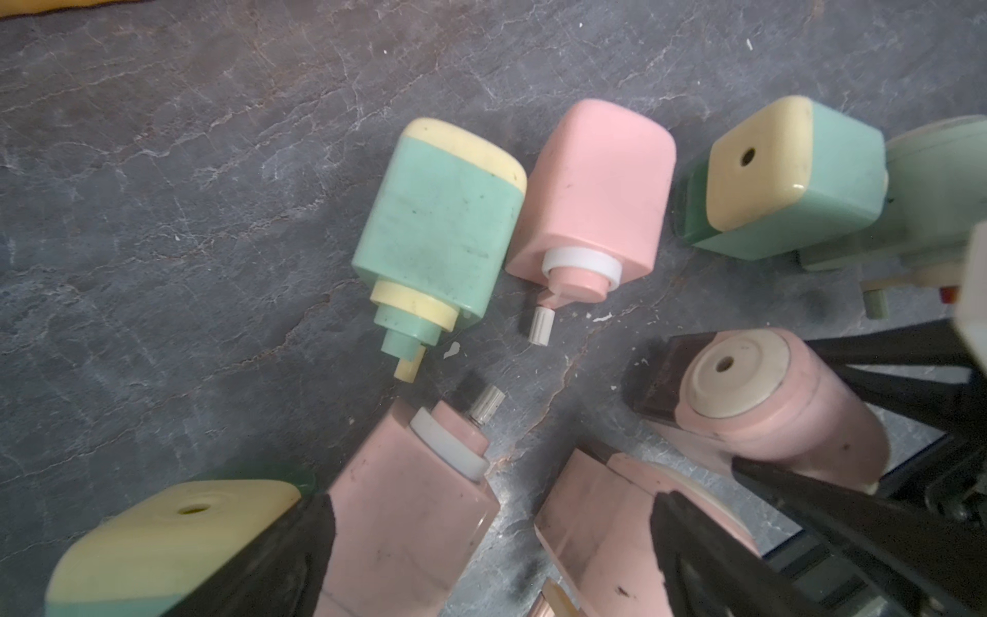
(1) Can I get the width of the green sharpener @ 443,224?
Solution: Approximately 51 mm.
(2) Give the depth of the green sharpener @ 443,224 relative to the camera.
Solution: The camera is 127 mm from the green sharpener @ 443,224.
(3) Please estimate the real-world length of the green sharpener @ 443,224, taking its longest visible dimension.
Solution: Best guess, 86 mm.
